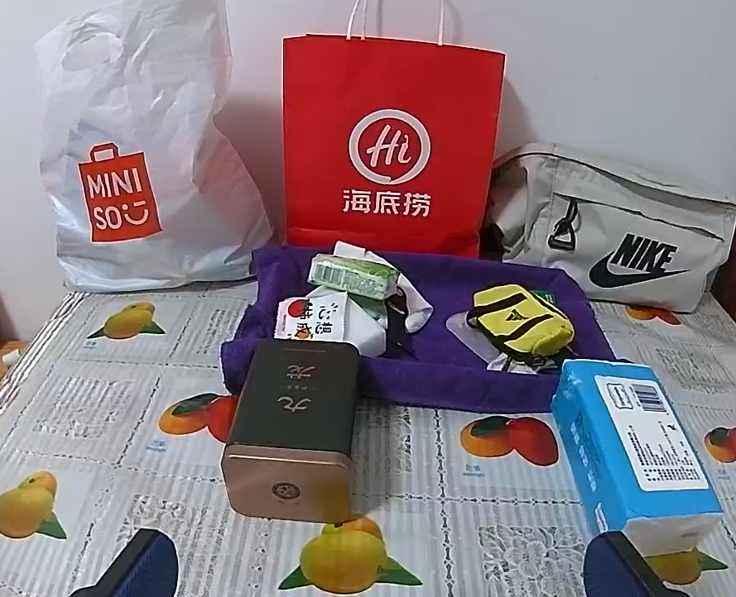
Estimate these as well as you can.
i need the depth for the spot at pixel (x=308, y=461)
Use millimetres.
around 284 mm
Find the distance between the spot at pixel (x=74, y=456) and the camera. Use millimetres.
around 340 mm
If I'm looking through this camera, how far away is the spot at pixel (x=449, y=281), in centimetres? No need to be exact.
around 58 cm
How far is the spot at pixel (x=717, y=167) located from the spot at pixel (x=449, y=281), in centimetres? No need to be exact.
around 51 cm
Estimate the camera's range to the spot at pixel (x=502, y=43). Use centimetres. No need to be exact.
around 58 cm
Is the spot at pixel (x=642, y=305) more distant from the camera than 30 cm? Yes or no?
yes
